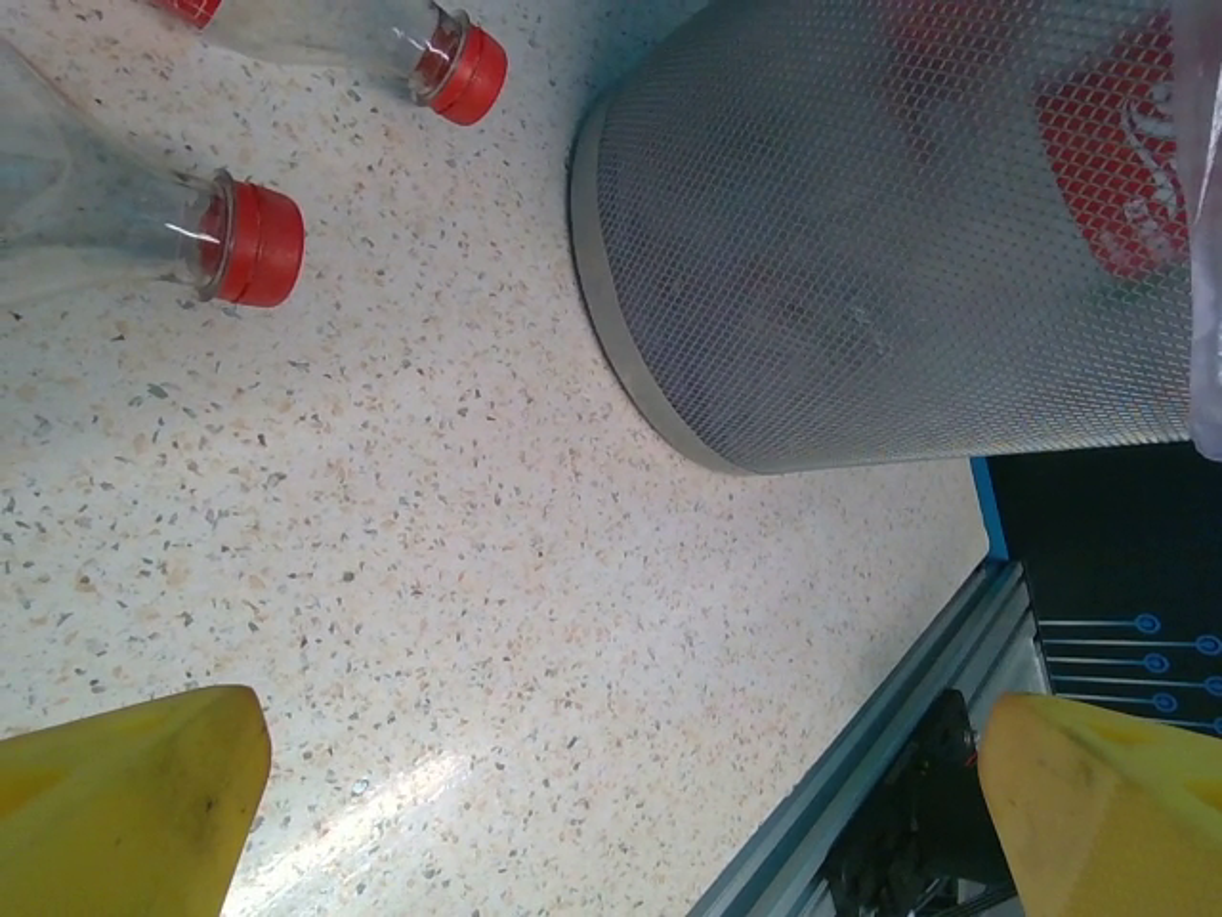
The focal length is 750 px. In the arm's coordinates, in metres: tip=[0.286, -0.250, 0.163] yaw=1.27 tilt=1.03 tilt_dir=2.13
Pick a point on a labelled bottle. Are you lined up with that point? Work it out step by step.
Labelled bottle: at (90, 214)
Spot straight below the gripper: (206, 679)
Gap right in the image: about -0.050 m
Gap up in the image: about 0.096 m
Image right, in the arm's axes = (cos(yaw), sin(yaw)) = (cos(1.27), sin(1.27)) = (0.296, 0.955)
Image up, in the arm's axes = (-sin(yaw), cos(yaw)) = (-0.955, 0.296)
Move = gap right * image right + gap up * image up = -0.050 * (0.296, 0.955) + 0.096 * (-0.955, 0.296) = (-0.106, -0.019) m
Goal = tip + move = (0.286, -0.250) + (-0.106, -0.019) = (0.180, -0.269) m
Length of the move = sqrt((-0.106)^2 + (-0.019)^2) = 0.108 m
Lined up (within 0.02 m)? 0.108 >= 0.02, so no
